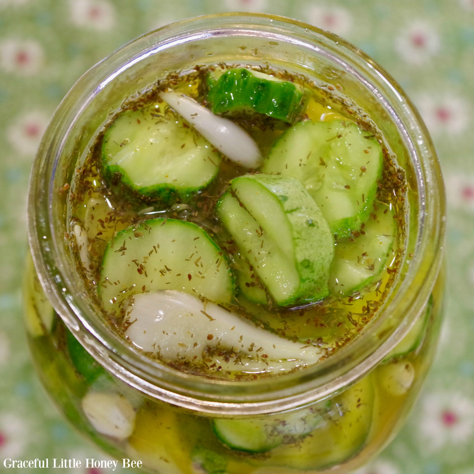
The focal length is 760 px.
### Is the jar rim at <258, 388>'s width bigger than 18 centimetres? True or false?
False.

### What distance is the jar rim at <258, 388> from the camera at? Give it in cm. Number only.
14.1

